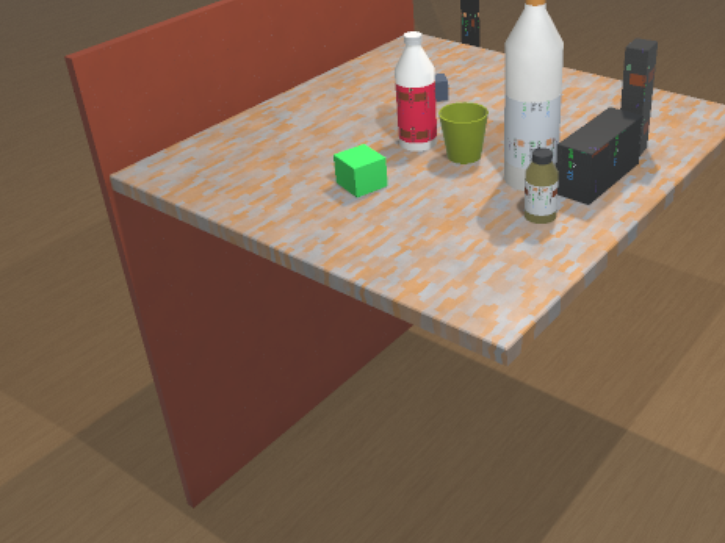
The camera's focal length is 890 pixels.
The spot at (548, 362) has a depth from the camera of 2.3 m.
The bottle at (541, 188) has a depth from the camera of 1.3 m.
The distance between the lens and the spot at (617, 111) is 1.4 m.
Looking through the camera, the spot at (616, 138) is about 1.4 m away.
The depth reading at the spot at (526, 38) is 1.3 m.
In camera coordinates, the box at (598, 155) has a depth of 1.3 m.
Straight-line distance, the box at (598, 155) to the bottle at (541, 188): 0.1 m.
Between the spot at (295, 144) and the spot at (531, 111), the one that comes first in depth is the spot at (531, 111).
